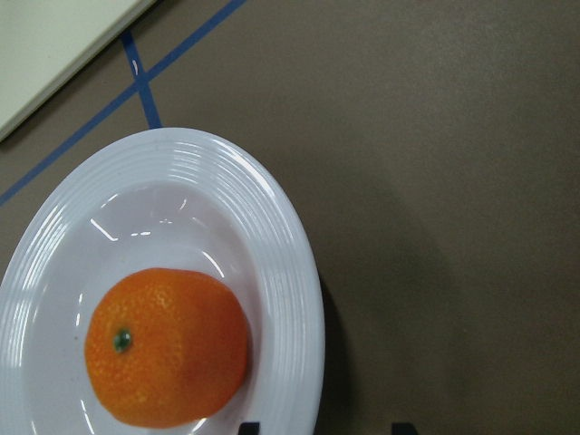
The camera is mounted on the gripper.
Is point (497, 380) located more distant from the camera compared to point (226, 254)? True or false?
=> false
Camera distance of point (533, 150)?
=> 18.0 centimeters
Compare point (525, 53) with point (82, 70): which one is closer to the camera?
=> point (525, 53)
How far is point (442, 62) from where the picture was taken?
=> 20.8 centimeters
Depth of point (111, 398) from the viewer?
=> 17.3 centimeters
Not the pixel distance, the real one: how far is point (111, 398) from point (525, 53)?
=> 23.6 centimeters
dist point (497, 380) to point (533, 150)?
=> 9.7 centimeters
